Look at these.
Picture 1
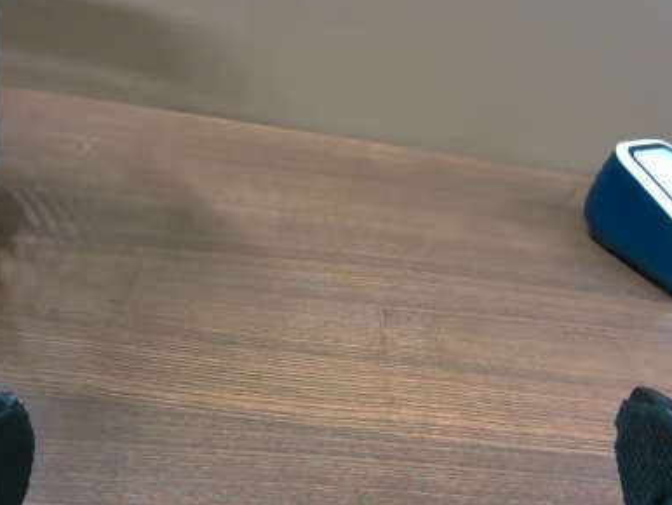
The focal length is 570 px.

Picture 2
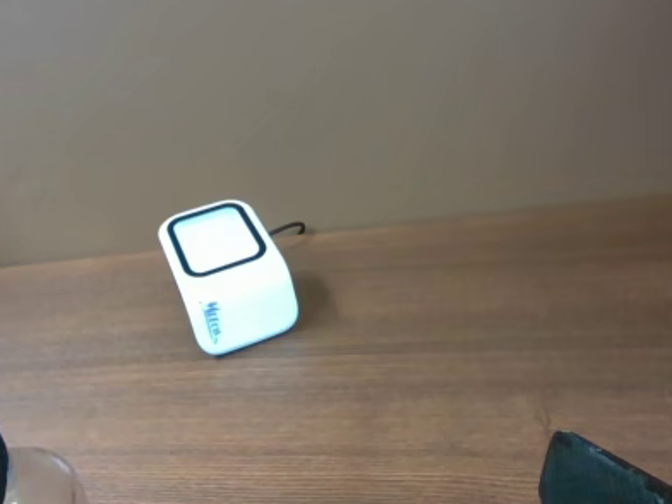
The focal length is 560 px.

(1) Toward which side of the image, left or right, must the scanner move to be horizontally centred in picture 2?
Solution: Right.
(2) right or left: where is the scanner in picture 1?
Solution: Right.
